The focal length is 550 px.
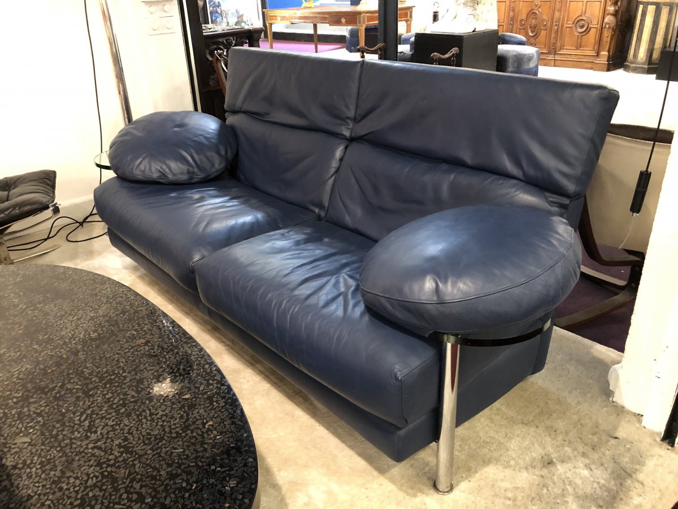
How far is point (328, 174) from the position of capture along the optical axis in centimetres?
202

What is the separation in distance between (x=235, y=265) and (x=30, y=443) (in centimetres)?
74

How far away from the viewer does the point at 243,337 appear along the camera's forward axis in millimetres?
1706

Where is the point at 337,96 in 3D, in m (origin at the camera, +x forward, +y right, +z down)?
(1.99, -0.01, -0.57)

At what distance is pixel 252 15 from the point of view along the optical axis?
3.88 meters

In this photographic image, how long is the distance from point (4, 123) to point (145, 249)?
1.39 metres

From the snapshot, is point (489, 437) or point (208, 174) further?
point (208, 174)

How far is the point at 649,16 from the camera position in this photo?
7.23ft

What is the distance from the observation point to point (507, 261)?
1.15 m

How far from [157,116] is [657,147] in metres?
1.93

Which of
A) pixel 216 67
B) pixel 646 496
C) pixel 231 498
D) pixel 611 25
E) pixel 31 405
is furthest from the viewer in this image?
pixel 216 67

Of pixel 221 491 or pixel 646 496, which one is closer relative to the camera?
pixel 221 491

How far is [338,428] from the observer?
1.56 m

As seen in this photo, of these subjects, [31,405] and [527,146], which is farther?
[527,146]

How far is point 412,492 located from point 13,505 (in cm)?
86

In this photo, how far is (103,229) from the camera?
3.01 metres

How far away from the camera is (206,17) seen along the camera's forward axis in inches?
137

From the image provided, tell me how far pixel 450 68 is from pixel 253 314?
0.93 metres

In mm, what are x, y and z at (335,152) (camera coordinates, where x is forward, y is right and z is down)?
(2010, -13, -370)

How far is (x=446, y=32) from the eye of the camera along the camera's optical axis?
256cm

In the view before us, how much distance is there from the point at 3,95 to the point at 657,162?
2.85 m

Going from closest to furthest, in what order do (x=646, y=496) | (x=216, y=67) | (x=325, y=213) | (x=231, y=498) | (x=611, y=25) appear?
(x=231, y=498)
(x=646, y=496)
(x=325, y=213)
(x=611, y=25)
(x=216, y=67)

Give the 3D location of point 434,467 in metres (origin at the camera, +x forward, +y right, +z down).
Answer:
(1.43, 0.25, 0.55)
